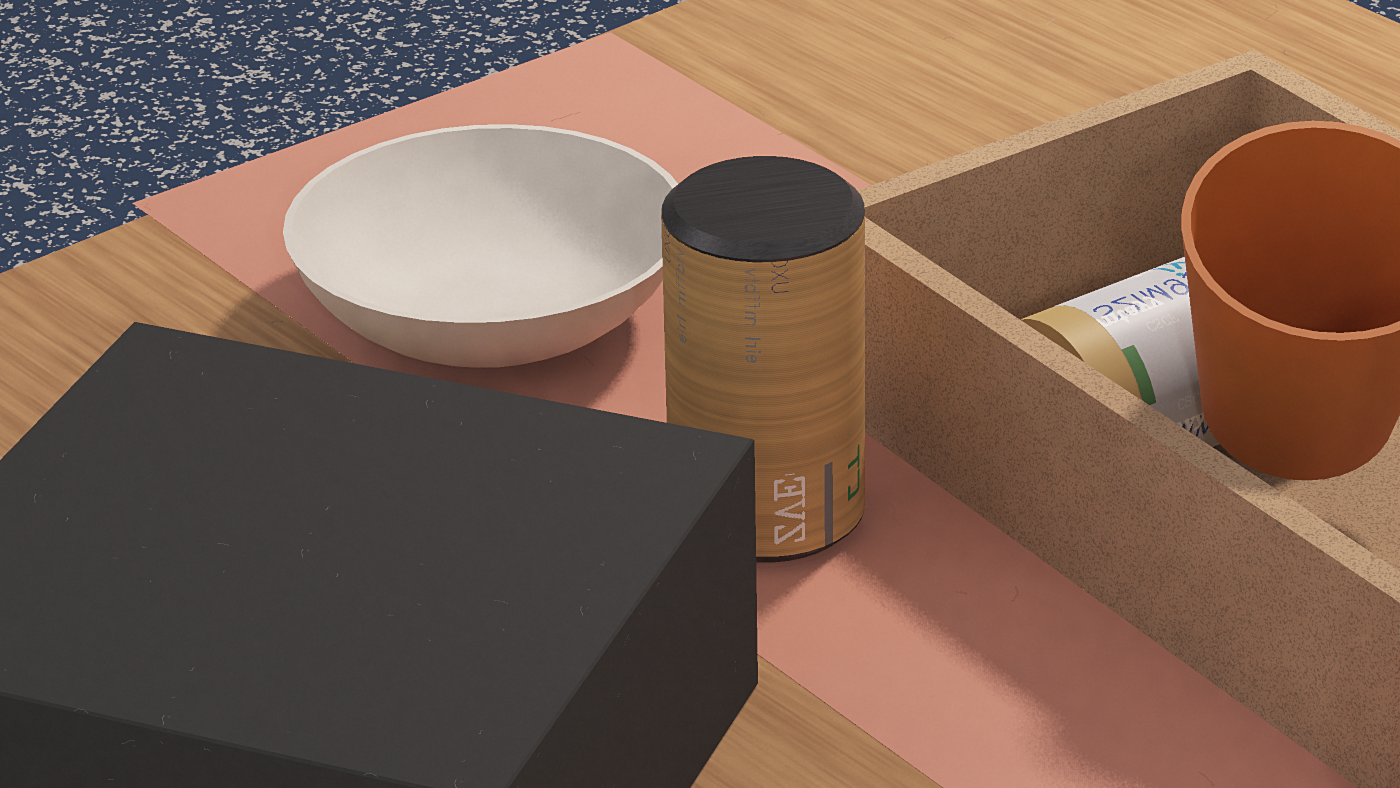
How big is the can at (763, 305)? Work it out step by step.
Physical size ≈ 13.4 cm
Opposite edges: (763, 156), (763, 561)
Size in pixels = 561 - 156 = 405 px
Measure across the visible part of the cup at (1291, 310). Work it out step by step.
Physical size ≈ 11.6 cm
Opposite edges: (1291, 122), (1291, 479)
Size in pixels = 479 - 122 = 357 px
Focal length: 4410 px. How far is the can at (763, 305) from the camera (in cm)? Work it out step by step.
Depth = focal length · physical size / size in pixels = 4410 · 13.4 / 405 = 145.9 cm
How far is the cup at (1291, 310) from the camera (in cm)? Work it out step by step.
Depth = focal length · physical size / size in pixels = 4410 · 11.6 / 357 = 143.3 cm
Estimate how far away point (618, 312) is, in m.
1.546
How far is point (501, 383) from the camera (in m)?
1.566
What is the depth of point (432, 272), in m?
1.626
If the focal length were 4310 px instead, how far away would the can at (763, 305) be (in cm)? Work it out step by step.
Depth = focal length · physical size / size in pixels = 4310 · 13.4 / 405 = 142.6 cm
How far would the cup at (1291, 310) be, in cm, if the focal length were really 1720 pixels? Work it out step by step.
Depth = focal length · physical size / size in pixels = 1720 · 11.6 / 357 = 55.9 cm
